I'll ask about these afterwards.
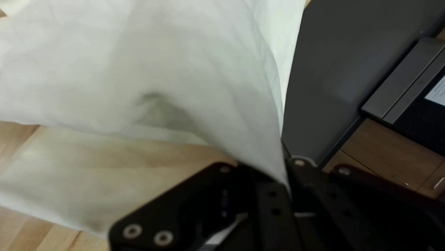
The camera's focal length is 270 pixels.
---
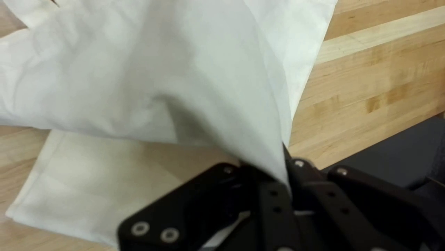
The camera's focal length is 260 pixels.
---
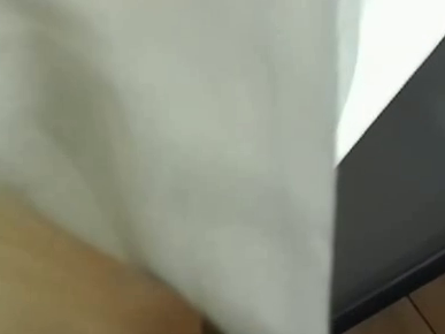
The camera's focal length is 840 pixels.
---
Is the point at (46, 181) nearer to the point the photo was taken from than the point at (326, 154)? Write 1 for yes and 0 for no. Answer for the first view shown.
1

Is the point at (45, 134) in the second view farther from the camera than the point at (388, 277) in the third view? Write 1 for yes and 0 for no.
0

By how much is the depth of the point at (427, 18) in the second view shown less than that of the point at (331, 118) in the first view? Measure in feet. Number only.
5.4

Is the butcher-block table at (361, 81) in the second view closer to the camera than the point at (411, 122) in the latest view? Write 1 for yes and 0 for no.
1

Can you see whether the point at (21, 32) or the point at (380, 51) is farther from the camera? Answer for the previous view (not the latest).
point at (380, 51)

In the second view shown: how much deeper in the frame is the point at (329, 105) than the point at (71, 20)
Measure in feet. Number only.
0.6

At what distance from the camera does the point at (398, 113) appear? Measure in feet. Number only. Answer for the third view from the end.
6.4

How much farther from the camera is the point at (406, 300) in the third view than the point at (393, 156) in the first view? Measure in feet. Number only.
1.3

